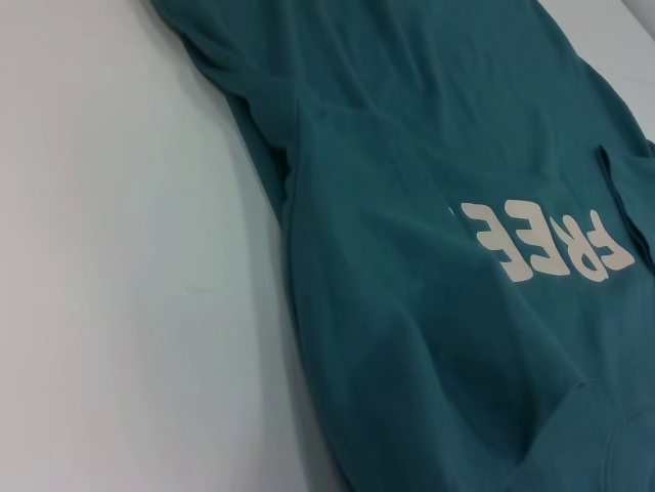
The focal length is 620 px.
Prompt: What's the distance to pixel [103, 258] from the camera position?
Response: 22.6 centimetres, roughly.

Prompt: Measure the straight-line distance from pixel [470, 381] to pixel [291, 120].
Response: About 14.5 centimetres.

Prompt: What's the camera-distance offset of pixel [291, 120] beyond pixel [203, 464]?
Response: I'd say 9.8 centimetres.

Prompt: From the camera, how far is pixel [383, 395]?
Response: Maybe 23.2 centimetres.

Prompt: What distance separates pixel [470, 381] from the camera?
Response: It's about 25.5 centimetres away.

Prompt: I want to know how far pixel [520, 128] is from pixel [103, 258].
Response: About 34.4 centimetres.

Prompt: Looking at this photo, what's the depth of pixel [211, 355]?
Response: About 22.5 centimetres from the camera.

